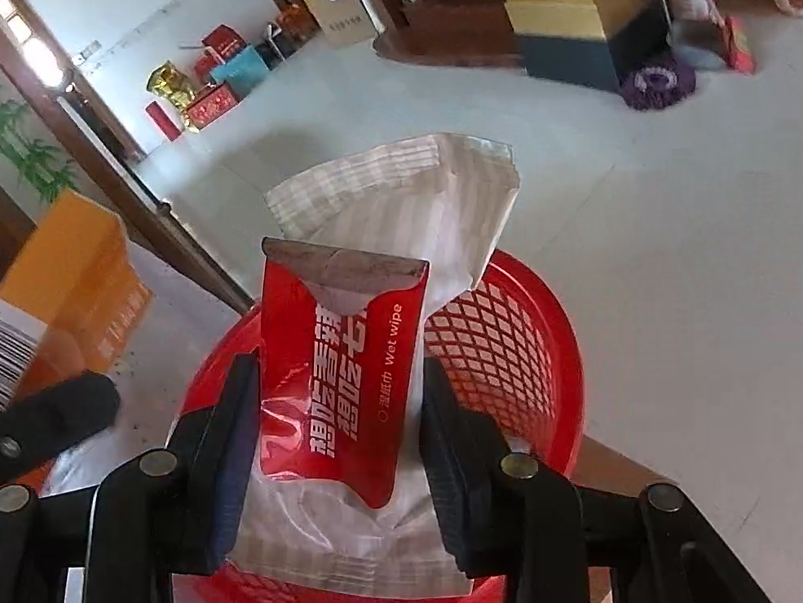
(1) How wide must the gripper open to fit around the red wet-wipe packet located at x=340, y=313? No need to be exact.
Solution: My estimate is 3 cm.
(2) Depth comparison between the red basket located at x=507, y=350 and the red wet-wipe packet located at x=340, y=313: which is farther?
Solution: I'd go with the red basket.
